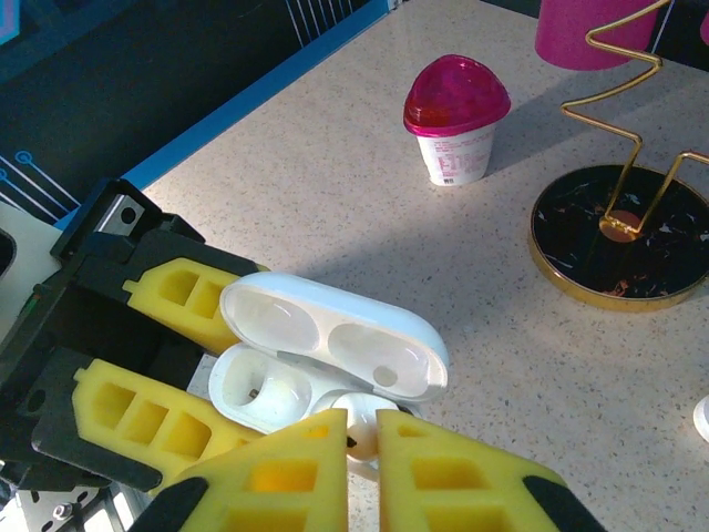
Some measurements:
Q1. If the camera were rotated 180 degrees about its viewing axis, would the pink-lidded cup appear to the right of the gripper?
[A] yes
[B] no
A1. [B]

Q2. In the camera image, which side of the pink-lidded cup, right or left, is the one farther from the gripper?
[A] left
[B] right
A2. [B]

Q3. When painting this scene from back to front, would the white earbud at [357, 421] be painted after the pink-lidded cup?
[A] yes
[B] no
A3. [A]

